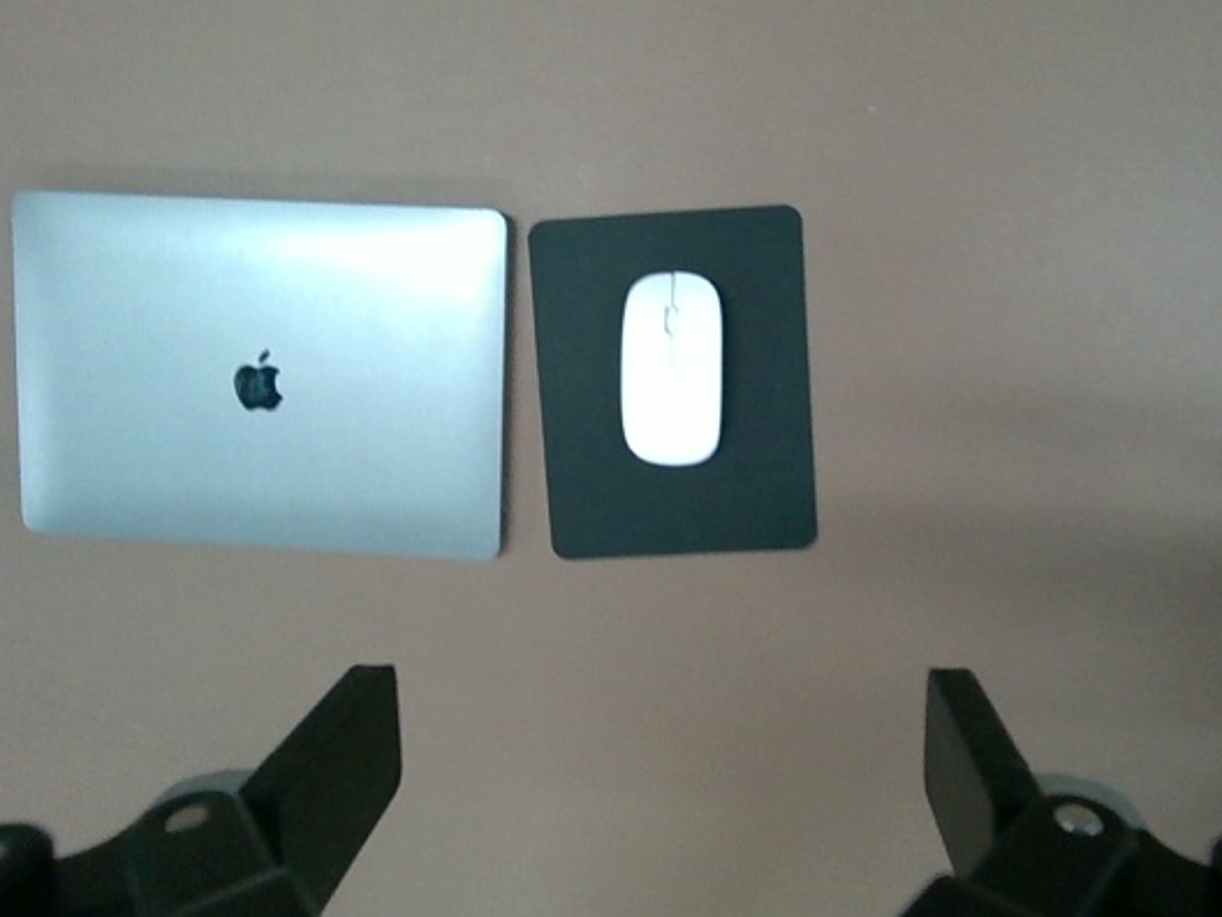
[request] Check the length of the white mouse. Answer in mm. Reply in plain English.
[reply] Measured along its longest side, the white mouse is about 116 mm.
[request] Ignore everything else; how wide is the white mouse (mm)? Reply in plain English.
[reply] The breadth of the white mouse is about 58 mm.
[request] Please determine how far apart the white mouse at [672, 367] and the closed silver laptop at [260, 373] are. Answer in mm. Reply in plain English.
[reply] The white mouse and the closed silver laptop are 254 mm apart.
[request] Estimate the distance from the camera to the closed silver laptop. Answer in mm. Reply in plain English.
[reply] The closed silver laptop appears at a camera distance of 547 mm.
